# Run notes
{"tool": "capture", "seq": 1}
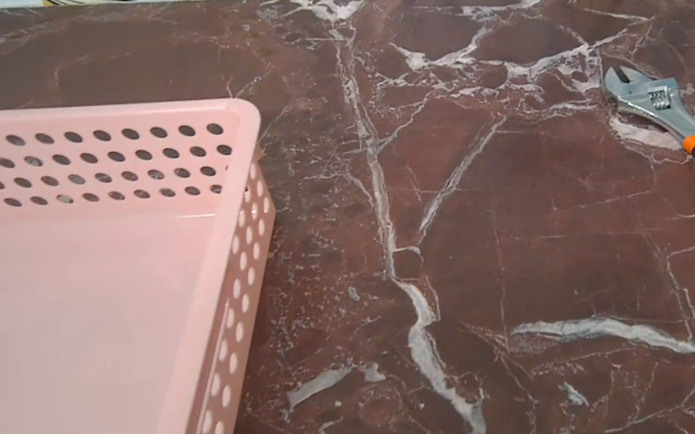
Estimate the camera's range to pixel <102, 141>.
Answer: roughly 33 centimetres
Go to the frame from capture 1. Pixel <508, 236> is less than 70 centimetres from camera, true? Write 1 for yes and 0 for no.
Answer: 1
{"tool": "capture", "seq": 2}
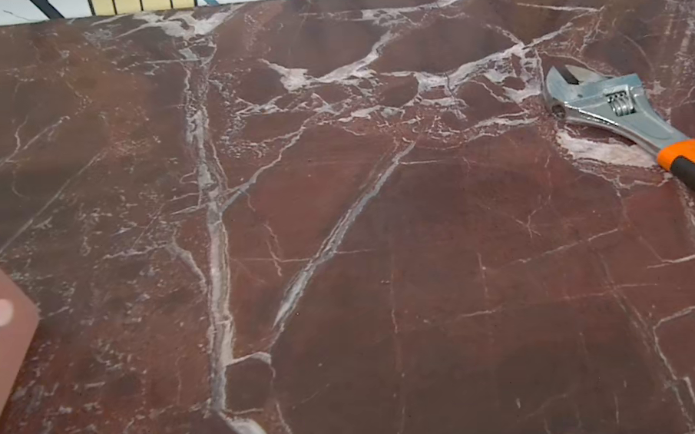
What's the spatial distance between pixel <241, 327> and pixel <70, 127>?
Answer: roughly 18 centimetres
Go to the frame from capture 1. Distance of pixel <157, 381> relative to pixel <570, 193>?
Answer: roughly 26 centimetres
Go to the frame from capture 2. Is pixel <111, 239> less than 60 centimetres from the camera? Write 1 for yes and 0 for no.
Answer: 1
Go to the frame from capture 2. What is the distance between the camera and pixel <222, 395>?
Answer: roughly 22 centimetres
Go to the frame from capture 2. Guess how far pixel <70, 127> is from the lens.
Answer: roughly 34 centimetres
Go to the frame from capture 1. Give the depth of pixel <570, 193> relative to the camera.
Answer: roughly 32 centimetres
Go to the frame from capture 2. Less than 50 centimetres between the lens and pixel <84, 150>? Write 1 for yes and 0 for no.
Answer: 1
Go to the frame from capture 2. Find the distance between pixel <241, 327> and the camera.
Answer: roughly 24 centimetres
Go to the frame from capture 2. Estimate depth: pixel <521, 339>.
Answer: roughly 20 centimetres
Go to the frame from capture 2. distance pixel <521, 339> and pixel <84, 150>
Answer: roughly 25 centimetres
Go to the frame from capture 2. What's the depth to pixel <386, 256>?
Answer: roughly 24 centimetres
